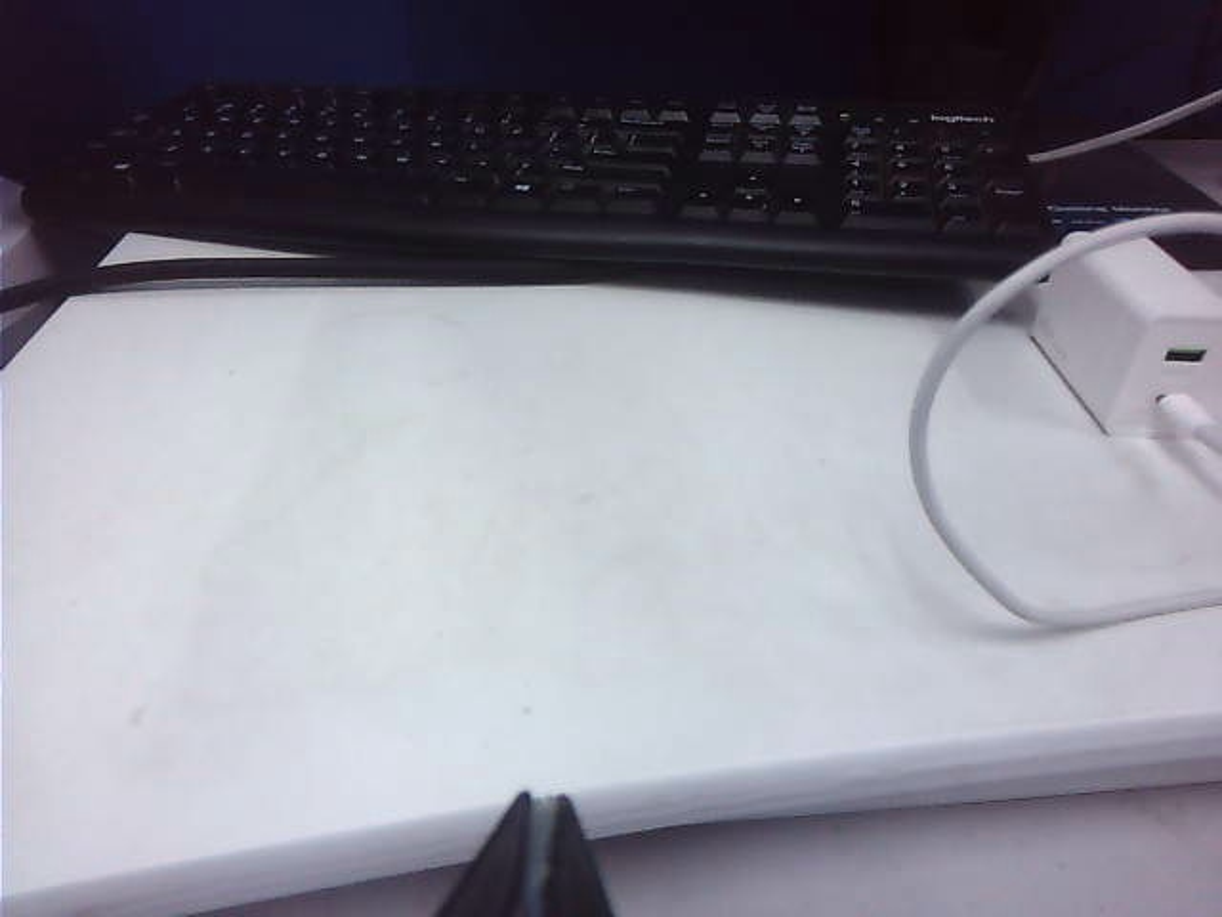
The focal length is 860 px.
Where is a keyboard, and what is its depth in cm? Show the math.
Position in the image: (715, 182)
Endpoints: (65, 158), (1036, 194)
Size in the image = sqrt((1036 - 65)^2 + (194 - 158)^2) = 972 px
Actual size: about 44.1 cm
Distance from the camera = focal length * actual size / size in the image = 860 * 44.1 / 972 = 39.0 cm
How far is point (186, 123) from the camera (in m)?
0.441
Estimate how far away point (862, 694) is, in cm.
19.8
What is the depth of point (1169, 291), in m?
0.278
